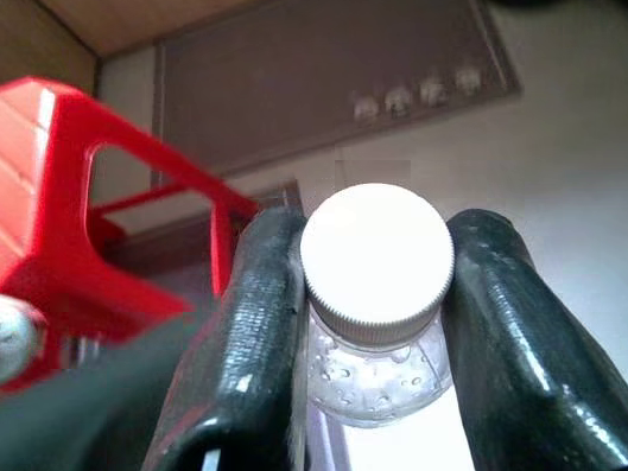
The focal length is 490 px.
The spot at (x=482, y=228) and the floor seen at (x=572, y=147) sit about 842 millimetres from each other.
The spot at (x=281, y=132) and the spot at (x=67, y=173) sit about 499 millimetres from each other.
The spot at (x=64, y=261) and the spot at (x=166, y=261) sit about 414 millimetres from each other.
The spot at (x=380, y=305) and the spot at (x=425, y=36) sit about 969 millimetres from each other.
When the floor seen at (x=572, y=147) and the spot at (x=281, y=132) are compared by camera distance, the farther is the spot at (x=281, y=132).
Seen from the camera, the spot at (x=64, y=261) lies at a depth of 495 millimetres.
